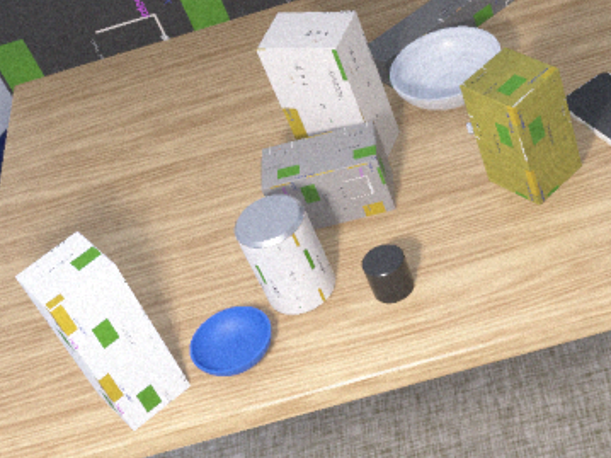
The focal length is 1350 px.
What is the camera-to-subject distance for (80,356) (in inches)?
51.04

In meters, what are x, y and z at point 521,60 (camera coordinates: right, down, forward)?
(0.219, -0.172, 1.365)

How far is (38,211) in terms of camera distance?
1678 mm

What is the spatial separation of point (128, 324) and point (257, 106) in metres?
0.468

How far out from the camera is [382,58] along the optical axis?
1.608 metres

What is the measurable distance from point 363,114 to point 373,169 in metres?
0.077

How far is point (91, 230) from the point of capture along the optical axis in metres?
1.619

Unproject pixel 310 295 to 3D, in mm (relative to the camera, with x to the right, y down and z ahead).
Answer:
(5, 68, 1387)

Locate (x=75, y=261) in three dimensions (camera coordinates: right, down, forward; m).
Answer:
(-0.213, 0.031, 1.284)

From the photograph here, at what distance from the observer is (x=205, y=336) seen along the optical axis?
1.405 m

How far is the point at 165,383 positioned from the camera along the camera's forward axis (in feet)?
4.474

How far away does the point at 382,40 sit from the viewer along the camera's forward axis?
1.635 m

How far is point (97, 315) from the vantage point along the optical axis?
127.9 cm

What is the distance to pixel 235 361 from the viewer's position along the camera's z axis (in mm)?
1383
